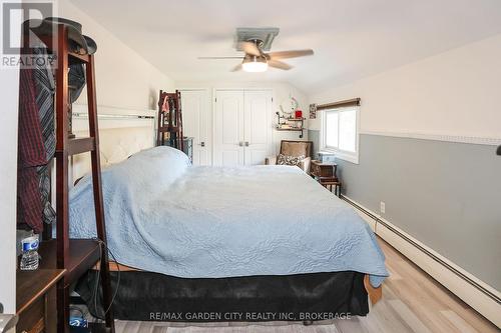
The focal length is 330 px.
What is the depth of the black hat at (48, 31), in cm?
141.6
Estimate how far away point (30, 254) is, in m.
1.328
